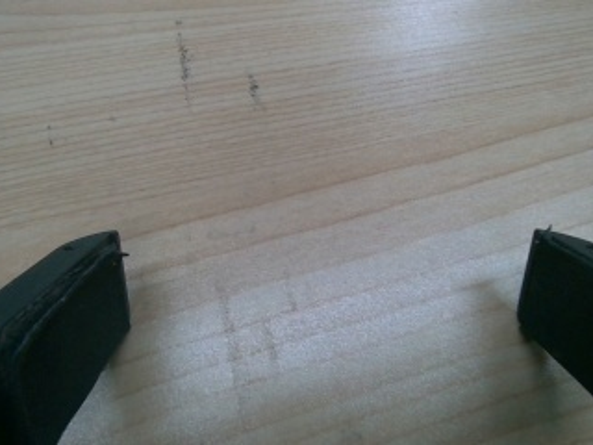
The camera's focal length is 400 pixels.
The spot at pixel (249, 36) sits 0.140 m from the camera.
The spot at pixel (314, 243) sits 0.105 m from the camera.
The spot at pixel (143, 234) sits 0.106 m from the camera.
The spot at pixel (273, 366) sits 0.092 m from the camera.
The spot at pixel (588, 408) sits 0.089 m from the camera.
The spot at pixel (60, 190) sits 0.111 m from the camera.
